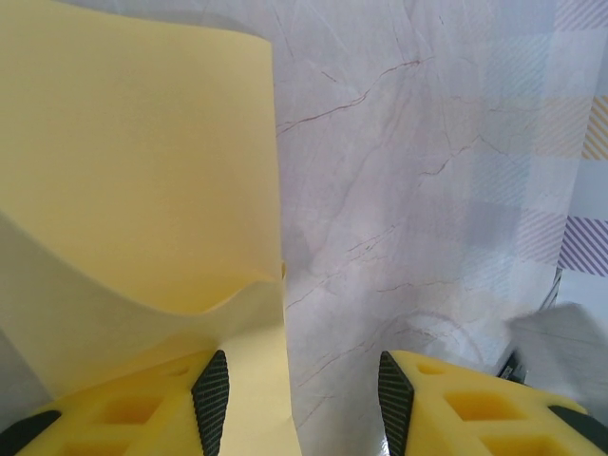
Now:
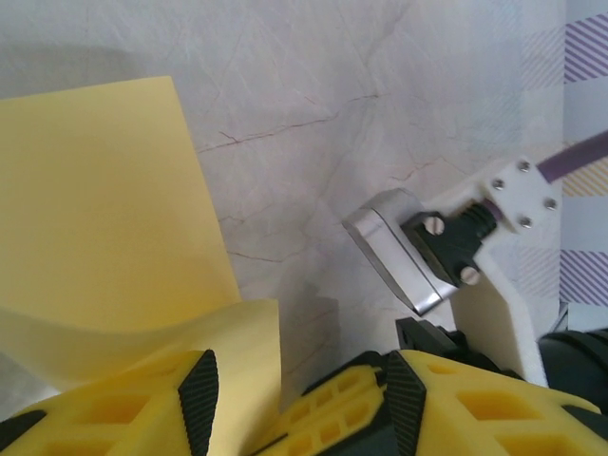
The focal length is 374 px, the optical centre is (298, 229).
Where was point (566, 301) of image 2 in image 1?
[562, 269]
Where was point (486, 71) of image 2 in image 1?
[542, 17]
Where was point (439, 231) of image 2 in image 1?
moved
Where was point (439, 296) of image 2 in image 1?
moved
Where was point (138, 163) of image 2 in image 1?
[23, 230]
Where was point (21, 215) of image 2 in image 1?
out of view
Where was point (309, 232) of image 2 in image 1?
[316, 269]
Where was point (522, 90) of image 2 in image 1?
[571, 40]
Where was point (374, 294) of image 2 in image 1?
[388, 320]
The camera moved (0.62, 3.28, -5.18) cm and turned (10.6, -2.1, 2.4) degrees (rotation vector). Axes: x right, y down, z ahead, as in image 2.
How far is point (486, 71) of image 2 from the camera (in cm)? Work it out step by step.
Same point in image 1: (542, 17)
Lens distortion: small
Without the rotation = (542, 17) rotated by (-10.6, 2.1, -2.4) degrees = (533, 88)
Parallax in x = 533 - 486 = 47 px
Pixels from centre = 533 - 298 = 235 px
Depth = (focal length * move right - pixels from centre * move ahead) / parallax = (374 * 0.62 - 235 * (-5.18)) / 47 = (231.88 - (-1217.3)) / 47 = 1449.18 / 47 = 30.8 cm
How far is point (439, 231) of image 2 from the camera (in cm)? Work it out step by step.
Same point in image 1: it moved, so can't triangulate
Depth by eye ~ 11.2 cm
